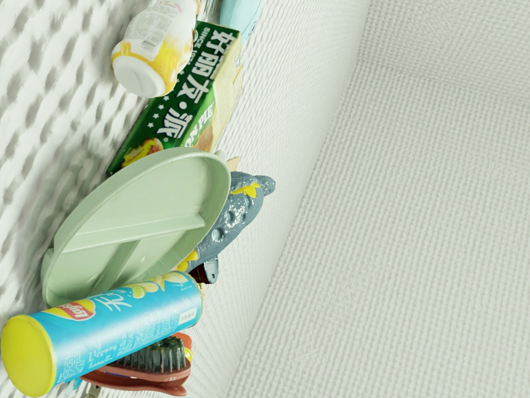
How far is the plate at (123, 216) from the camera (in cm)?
55.6
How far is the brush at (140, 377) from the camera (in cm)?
62.2
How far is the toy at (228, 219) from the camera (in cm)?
82.5
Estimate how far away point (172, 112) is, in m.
0.62
